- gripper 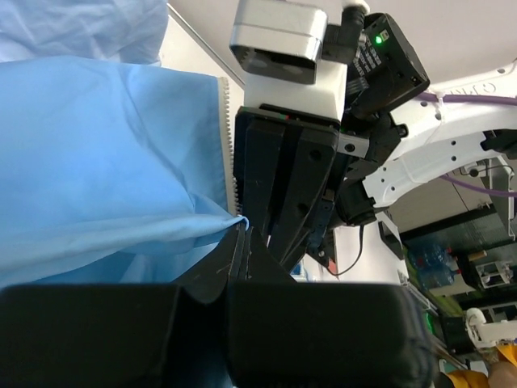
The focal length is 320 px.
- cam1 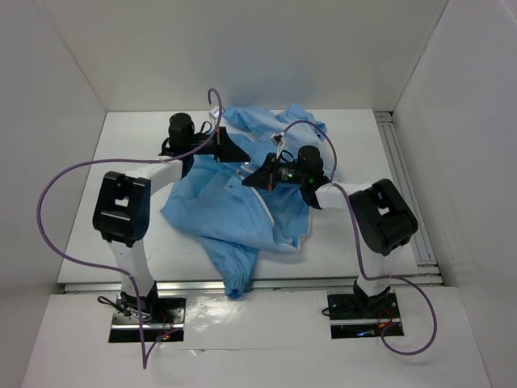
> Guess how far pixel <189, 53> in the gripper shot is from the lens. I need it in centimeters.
As far as I can tell, pixel <189, 53> in the gripper shot is 56 cm from the camera.
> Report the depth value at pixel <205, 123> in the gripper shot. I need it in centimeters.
Looking through the camera, pixel <205, 123> in the gripper shot is about 20 cm away.
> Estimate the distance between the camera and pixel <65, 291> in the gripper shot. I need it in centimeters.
Pixel <65, 291> in the gripper shot is at a depth of 3 cm.
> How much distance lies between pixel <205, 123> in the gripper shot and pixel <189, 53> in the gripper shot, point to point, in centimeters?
From pixel <205, 123> in the gripper shot to pixel <189, 53> in the gripper shot it is 43 cm.
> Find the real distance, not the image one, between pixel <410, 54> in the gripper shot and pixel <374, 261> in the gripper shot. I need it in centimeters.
The estimated distance from pixel <374, 261> in the gripper shot to pixel <410, 54> in the gripper shot is 72 cm.
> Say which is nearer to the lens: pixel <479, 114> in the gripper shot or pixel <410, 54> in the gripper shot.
Of pixel <410, 54> in the gripper shot and pixel <479, 114> in the gripper shot, the one nearer the lens is pixel <410, 54> in the gripper shot.
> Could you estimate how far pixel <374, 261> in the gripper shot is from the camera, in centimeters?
The distance from the camera to pixel <374, 261> in the gripper shot is 84 cm.
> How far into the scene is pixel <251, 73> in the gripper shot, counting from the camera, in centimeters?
From where the picture was taken, pixel <251, 73> in the gripper shot is about 17 cm away.
